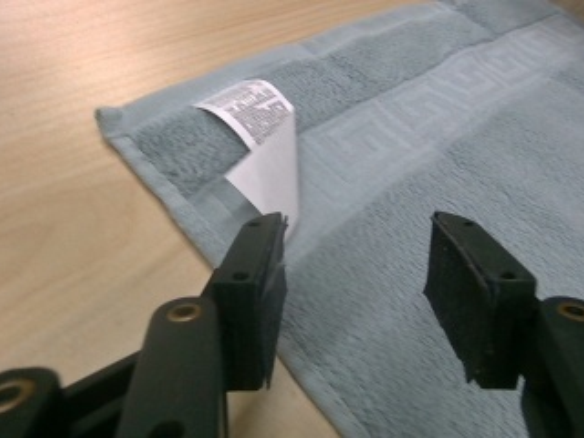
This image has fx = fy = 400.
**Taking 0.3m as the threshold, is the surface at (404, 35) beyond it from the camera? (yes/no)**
no

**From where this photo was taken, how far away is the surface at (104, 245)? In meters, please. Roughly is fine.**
Roughly 0.14m.

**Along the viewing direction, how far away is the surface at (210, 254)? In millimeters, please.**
The depth is 141mm.

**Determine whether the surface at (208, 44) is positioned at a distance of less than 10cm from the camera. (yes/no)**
no

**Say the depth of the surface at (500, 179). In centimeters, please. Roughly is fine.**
About 19cm.

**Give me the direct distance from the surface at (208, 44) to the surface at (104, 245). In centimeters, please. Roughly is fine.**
I get 12cm.

